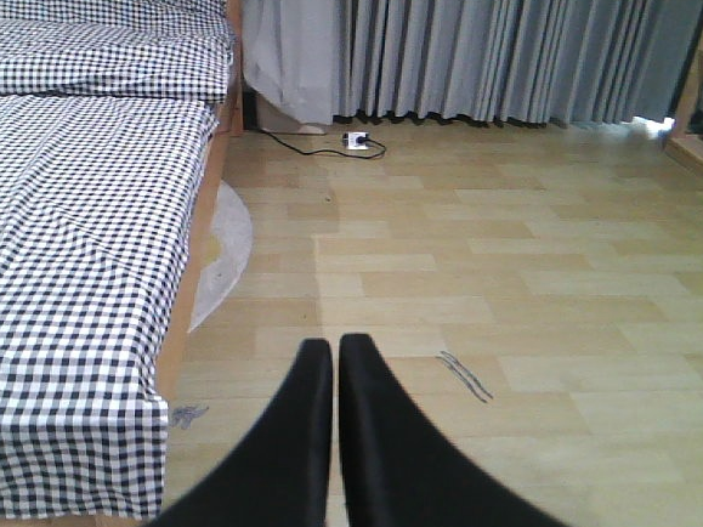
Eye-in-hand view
Operator: What is the true 3D distance from the surface at (627, 215) to the surface at (695, 245)?
A: 1.11 meters
B: 0.25 meters
C: 0.41 meters
D: 0.68 meters
Robot: B
Operator: How far is the surface at (506, 91) from me, looking through this camera?
A: 2.91 meters
B: 4.15 meters
Robot: A
Operator: From this vantage point, how far off is the surface at (261, 148)?
A: 1.34 meters
B: 2.61 meters
Robot: B
Operator: Give me the depth of the surface at (254, 330).
A: 4.69 meters
B: 1.57 meters
C: 2.71 meters
D: 8.10 meters
Robot: B
Operator: please estimate depth for the surface at (695, 245)
A: 9.72 meters
B: 0.99 meters
C: 4.54 meters
D: 2.12 meters
Robot: D
Operator: I want to know how far the surface at (75, 326) is from the camera.
A: 3.29 meters
B: 0.80 meters
C: 2.05 meters
D: 1.28 meters
Robot: B
Operator: How far from the camera would you say the surface at (627, 215) is?
A: 2.28 meters
B: 1.37 meters
C: 3.80 meters
Robot: A
Operator: please estimate depth for the surface at (378, 220)
A: 8.18 meters
B: 16.07 meters
C: 4.17 meters
D: 2.12 meters
Robot: D
